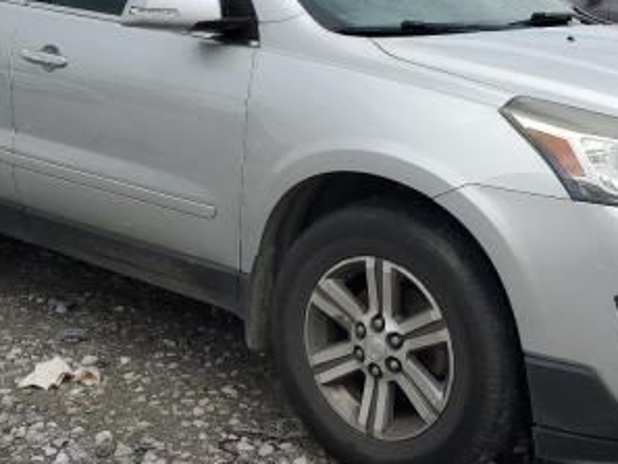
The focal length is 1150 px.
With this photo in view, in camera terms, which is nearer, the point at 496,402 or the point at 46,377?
the point at 496,402

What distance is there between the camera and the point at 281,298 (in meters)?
3.42

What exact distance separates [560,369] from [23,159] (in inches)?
87.8

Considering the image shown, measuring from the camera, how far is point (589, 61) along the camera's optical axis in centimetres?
338

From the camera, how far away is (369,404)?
3260mm

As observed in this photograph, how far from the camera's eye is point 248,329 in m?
3.59

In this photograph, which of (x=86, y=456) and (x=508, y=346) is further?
(x=86, y=456)

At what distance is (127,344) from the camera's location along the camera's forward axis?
4.42 meters

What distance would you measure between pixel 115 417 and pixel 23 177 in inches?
40.0

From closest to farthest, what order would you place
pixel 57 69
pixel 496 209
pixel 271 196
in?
pixel 496 209, pixel 271 196, pixel 57 69

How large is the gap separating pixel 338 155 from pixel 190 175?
0.63 metres

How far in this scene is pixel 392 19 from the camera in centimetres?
355

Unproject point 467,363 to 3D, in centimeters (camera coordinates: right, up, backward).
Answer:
(41, -34, -298)

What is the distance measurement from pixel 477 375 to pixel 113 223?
1.54 metres

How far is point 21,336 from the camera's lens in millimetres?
4496

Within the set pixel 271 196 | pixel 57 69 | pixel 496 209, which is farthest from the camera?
pixel 57 69

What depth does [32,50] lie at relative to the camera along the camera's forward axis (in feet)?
13.5

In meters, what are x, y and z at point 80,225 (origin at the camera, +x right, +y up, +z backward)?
(-0.81, 0.02, -4.12)

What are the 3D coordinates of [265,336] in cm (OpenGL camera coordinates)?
(-14, -33, -362)

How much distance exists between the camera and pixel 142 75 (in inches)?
147

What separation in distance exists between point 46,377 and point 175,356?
0.50 metres

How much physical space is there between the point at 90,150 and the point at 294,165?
956 millimetres

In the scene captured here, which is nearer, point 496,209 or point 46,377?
point 496,209
